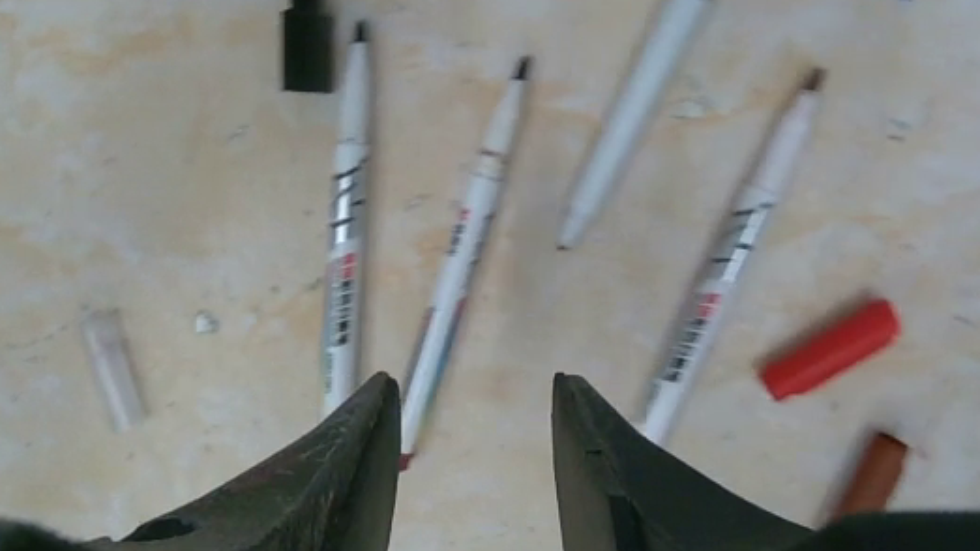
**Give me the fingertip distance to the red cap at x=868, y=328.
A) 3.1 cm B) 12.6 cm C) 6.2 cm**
B

